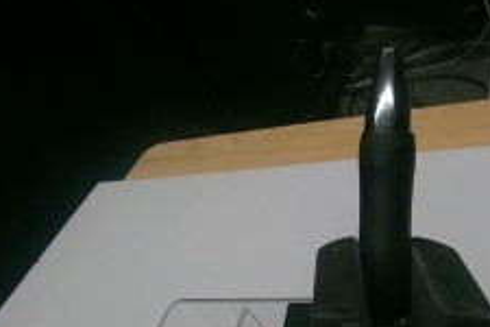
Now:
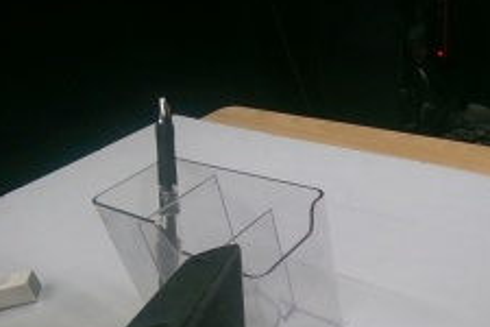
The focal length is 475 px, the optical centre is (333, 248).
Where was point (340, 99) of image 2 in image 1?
[243, 73]
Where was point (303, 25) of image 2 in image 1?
[174, 9]
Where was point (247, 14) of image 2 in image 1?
[109, 19]
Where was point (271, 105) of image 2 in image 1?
[174, 107]
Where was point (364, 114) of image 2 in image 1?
[273, 80]
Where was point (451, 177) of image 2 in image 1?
[451, 162]
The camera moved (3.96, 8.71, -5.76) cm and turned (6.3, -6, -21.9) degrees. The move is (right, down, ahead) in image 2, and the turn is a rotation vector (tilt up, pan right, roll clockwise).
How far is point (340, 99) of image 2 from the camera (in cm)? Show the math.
In image 1: (243, 73)
Lens distortion: small
With the camera's turn undone = (243, 73) rotated by (-6.3, 6, 21.9) degrees = (354, 120)
Shift in y = 120 - 99 = 21 px
Pixels from centre = 120 - 248 = -128 px
Depth = (focal length · move down - pixels from centre · move ahead) / shift = (475 · 8.71 - (-128) · (-5.76)) / 21 = (4137.25 - 737.28) / 21 = 3399.97 / 21 = 161.9 cm
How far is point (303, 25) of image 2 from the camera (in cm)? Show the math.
In image 1: (174, 9)
Lens distortion: small
With the camera's turn undone = (174, 9) rotated by (-6.3, 6, 21.9) degrees = (316, 45)
Shift in y = 45 - 25 = 20 px
Pixels from centre = 45 - 248 = -203 px
Depth = (focal length · move down - pixels from centre · move ahead) / shift = (475 · 8.71 - (-203) · (-5.76)) / 20 = (4137.25 - 1169.28) / 20 = 2967.97 / 20 = 148.4 cm
